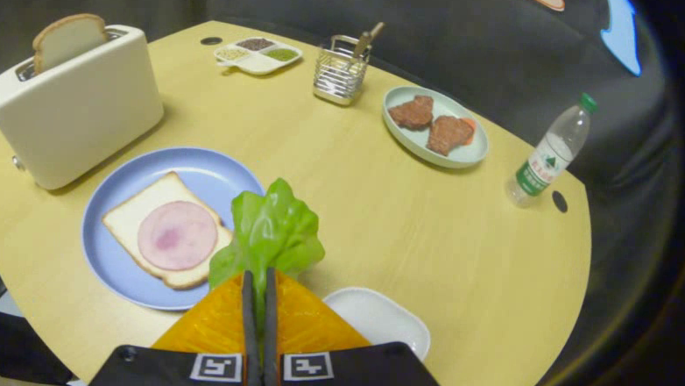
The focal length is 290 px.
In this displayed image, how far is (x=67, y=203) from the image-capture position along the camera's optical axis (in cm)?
24.2

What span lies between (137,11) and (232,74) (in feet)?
1.84

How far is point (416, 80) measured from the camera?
2.315 feet

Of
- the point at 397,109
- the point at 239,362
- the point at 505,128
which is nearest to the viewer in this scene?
the point at 239,362

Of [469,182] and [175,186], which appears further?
[469,182]

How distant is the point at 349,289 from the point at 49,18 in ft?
3.24

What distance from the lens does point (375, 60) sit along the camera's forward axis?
2.359ft

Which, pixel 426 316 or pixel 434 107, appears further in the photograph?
pixel 434 107

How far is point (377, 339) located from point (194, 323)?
22.2 cm

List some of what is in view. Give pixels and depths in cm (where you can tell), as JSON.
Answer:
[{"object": "round wooden table", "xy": [397, 234], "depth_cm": 35.1}, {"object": "pale green plate", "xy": [441, 157], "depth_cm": 41.7}, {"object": "cream toaster", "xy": [77, 107], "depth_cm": 20.0}, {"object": "metal wire holder", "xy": [342, 72]}, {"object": "small white tray", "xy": [384, 318], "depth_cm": 26.9}, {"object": "plastic bottle", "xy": [550, 155]}]

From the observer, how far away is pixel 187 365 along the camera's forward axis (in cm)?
6.0

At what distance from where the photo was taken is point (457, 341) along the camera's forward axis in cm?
27.9

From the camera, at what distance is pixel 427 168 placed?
1.423ft

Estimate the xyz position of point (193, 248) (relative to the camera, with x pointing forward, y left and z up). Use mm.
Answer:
(238, 135, -63)

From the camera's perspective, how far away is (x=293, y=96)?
1.566ft

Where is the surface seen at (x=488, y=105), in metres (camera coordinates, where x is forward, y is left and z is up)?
(0.655, -0.399, 0.239)

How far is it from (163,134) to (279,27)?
0.63m

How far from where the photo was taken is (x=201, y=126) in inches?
15.21
